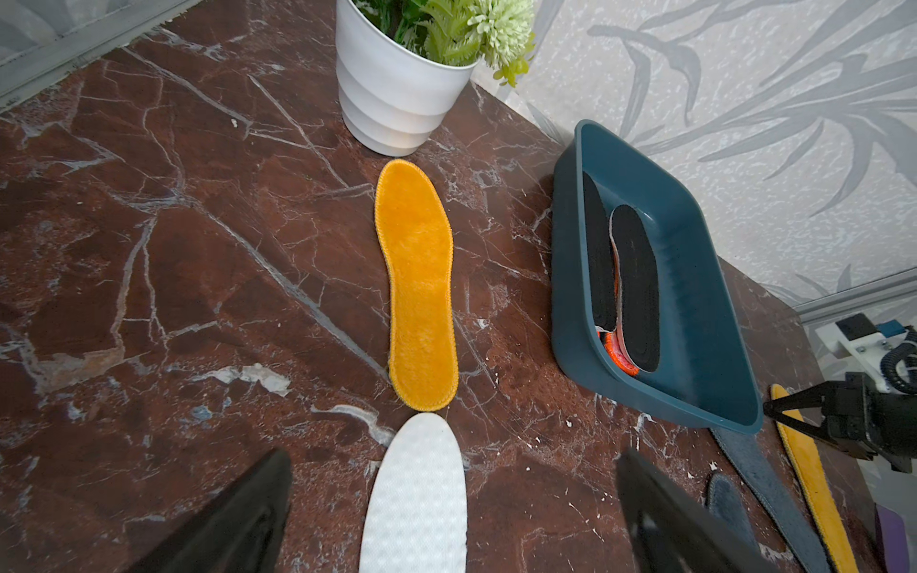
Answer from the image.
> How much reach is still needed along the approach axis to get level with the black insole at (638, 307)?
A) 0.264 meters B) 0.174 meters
A) 0.264 meters
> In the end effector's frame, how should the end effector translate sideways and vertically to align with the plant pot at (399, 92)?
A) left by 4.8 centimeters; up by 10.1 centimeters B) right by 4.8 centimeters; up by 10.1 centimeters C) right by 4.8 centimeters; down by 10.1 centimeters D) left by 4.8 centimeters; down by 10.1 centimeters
A) left by 4.8 centimeters; up by 10.1 centimeters
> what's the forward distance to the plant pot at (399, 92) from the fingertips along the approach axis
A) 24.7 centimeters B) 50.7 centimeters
A) 24.7 centimeters
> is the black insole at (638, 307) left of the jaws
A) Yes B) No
B) No
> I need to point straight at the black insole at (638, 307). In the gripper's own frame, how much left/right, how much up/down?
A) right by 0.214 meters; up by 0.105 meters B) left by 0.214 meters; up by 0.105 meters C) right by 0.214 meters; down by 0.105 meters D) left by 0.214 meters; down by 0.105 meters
C) right by 0.214 meters; down by 0.105 meters
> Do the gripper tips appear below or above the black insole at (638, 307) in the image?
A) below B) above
A) below
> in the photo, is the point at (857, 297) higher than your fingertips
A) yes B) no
A) yes
